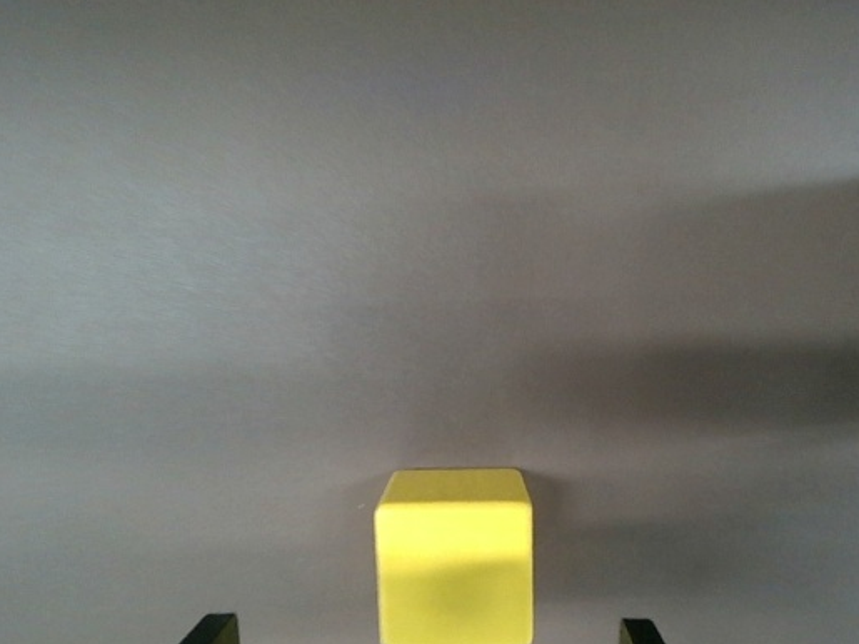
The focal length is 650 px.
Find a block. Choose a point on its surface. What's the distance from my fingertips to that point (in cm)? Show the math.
Where the fingertips would meet: pixel (435, 634), depth ~ 16.4 cm
Block: pixel (452, 559), depth ~ 20.3 cm
Forward = object depth - fingertip depth = 20.3 - 16.4 = 3.9 cm
Right of the fingertips ~ 0.3 cm
Down from the fingertips ~ -1.0 cm
Total distance = sqrt(forward**2 + right**2 + down**2) = sqrt(3.9**2 + 0.3**2 + (-1.0)**2) = 4.0 cm
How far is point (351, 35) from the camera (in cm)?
23.3
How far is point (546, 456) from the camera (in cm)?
25.2
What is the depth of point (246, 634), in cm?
25.9
